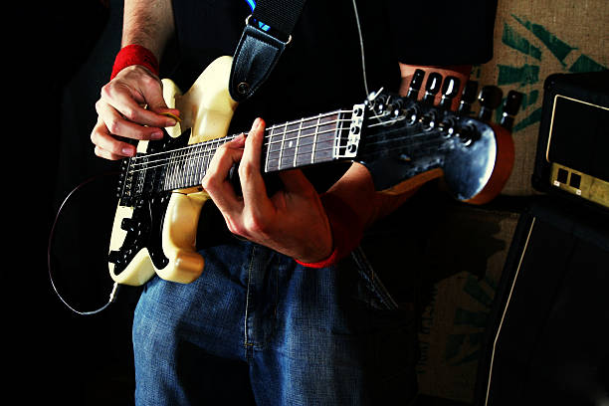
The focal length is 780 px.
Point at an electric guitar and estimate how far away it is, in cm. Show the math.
Location: (297, 143)
Endpoints: (120, 197), (517, 107)
Apparent size = √((517 − 120)² + (197 − 107)²) = 407 px
Physical size ≈ 62.8 cm
Distance = focal length × physical size / apparent size = 780 × 62.8 / 407 = 120.4 cm
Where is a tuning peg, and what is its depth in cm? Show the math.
Location: (510, 108)
Endpoints: (505, 127), (515, 91)
Apparent size = √((515 − 505)² + (127 − 91)²) = 37 px
Physical size ≈ 5.0 cm
Distance = focal length × physical size / apparent size = 780 × 5.0 / 37 = 105.4 cm
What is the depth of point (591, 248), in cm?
135.3
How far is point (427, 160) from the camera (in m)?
1.07
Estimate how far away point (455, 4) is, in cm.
134.6
